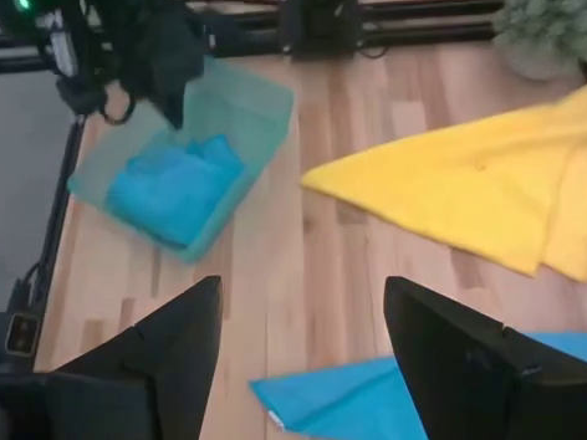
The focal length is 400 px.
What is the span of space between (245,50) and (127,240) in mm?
344

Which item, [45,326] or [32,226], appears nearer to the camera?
[45,326]

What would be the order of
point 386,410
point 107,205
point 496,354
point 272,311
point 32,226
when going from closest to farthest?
point 496,354 → point 386,410 → point 272,311 → point 107,205 → point 32,226

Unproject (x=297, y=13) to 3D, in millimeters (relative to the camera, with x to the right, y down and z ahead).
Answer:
(5, -308, 599)

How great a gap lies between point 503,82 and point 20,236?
1.568 m

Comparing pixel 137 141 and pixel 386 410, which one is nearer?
pixel 386 410

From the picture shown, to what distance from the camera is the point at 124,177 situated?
0.510 meters

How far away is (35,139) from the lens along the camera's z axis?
158.0cm

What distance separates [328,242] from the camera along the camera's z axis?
19.82 inches

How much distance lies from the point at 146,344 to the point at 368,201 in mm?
470

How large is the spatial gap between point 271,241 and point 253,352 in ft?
0.441

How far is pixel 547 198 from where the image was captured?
20.21 inches

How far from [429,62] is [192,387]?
64.1cm

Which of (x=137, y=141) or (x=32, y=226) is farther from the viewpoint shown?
(x=32, y=226)

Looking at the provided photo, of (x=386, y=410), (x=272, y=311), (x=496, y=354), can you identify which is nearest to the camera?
(x=496, y=354)

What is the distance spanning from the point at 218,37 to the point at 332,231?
0.349 meters

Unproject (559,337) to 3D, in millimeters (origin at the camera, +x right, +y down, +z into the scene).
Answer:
(281, 125, 446)

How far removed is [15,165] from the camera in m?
1.532

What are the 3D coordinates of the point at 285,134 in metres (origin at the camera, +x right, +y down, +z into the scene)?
(-0.013, -0.119, 0.563)

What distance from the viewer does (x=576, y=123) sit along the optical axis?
0.538m

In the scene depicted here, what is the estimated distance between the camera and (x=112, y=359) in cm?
6.0

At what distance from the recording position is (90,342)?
458 mm

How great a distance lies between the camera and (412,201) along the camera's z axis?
517 millimetres
